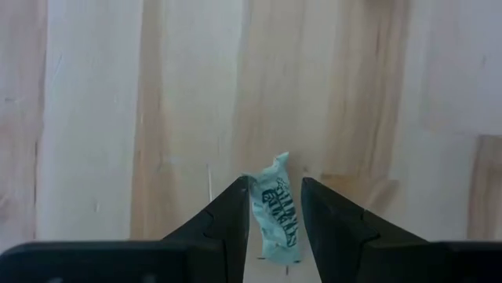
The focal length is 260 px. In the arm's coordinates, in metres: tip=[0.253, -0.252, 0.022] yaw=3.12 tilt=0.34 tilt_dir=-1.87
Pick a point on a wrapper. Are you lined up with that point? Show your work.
Wrapper: pixel (276, 211)
Going straight down, the gripper lands at: (274, 185)
Gap right in the image ≈ 0.000 m
Gap up in the image ≈ -0.011 m
Image right, in the arm's axes = (cos(yaw), sin(yaw)) = (cos(3.12), sin(3.12)) = (-1.000, 0.022)
Image up, in the arm's axes = (-sin(yaw), cos(yaw)) = (-0.022, -1.000)
Move = gap right * image right + gap up * image up = 0.000 * (-1.000, 0.022) + (-0.011) * (-0.022, -1.000) = (0.000, 0.011) m
Target = tip + move = (0.253, -0.252) + (0.000, 0.011) = (0.253, -0.241) m
Length of the move = sqrt(0.000^2 + 0.011^2) = 0.011 m
Lined up (within 0.02 m)? 0.011 < 0.02, so yes
